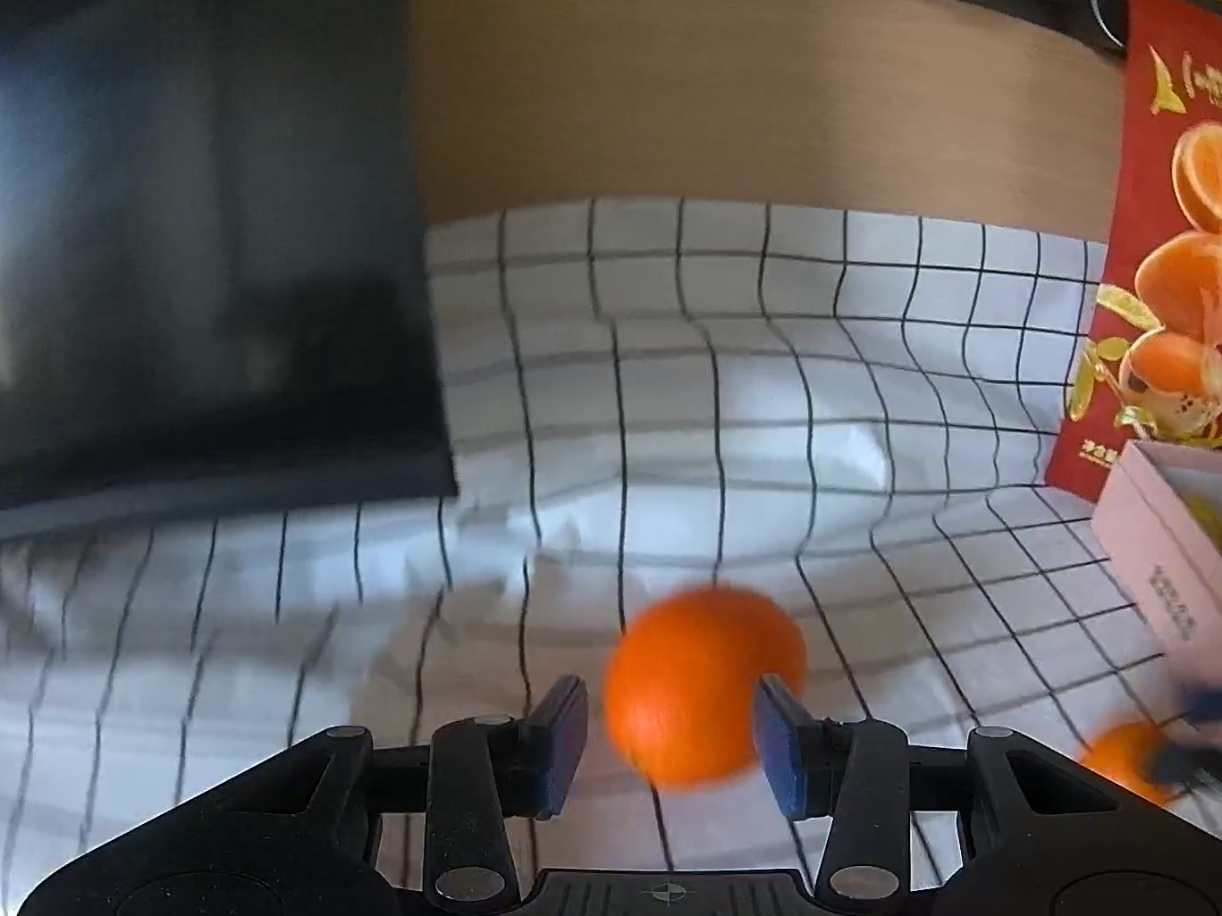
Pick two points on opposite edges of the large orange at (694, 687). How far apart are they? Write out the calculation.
Real span ≈ 7.5 cm
Opposite edges: (641, 774), (754, 592)
Apparent span = sqrt((754 - 641)^2 + (774 - 592)^2) = 214 px
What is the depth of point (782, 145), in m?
0.309
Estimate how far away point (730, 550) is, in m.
0.325
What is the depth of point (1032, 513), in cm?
38.1
